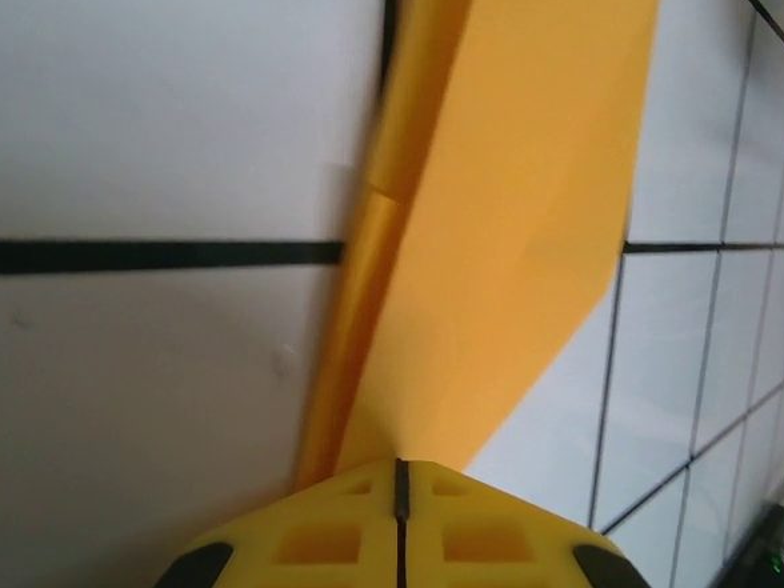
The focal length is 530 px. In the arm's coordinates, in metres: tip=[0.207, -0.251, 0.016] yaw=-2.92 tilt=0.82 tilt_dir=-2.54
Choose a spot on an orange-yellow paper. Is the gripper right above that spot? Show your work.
Orange-yellow paper: at (487, 234)
Spot straight below the gripper: (370, 468)
Gap right in the picture ≈ 0.029 m
Gap up in the picture ≈ 0.043 m
Picture right, in the arm's axes = (cos(yaw), sin(yaw)) = (cos(-2.92), sin(-2.92)) = (-0.976, -0.220)
Picture up, in the arm's axes = (-sin(yaw), cos(yaw)) = (0.220, -0.976)
Move = gap right × picture right + gap up × picture up = 0.029 × (-0.976, -0.220) + 0.043 × (0.220, -0.976) = (-0.019, -0.048) m
New position = tip + move = (0.207, -0.251) + (-0.019, -0.048) = (0.188, -0.299) m
Length of the move = √((-0.019)² + (-0.048)²) = 0.052 m
Lined up (within 0.02 m)? 0.052 ≥ 0.02, so no
